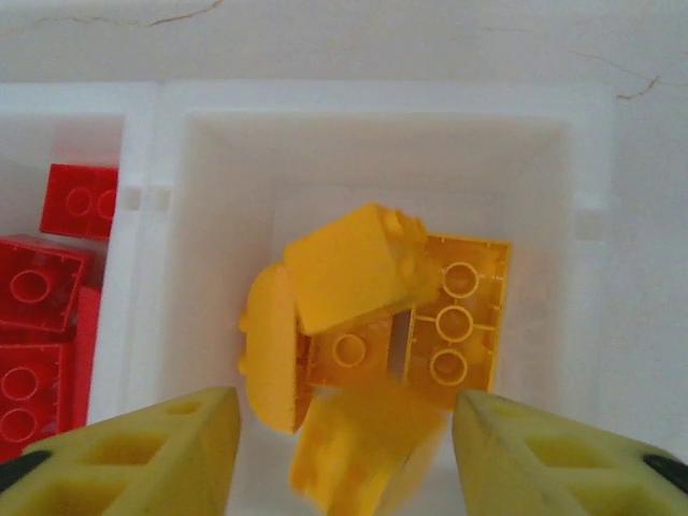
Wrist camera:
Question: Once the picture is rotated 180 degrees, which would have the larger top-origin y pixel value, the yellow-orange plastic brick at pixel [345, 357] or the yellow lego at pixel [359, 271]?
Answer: The yellow lego.

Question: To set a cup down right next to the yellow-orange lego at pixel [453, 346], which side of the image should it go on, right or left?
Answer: Right.

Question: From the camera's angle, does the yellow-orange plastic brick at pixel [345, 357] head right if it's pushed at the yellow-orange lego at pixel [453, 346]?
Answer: Yes.

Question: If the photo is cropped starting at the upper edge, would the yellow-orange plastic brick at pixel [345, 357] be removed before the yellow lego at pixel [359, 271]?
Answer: No.

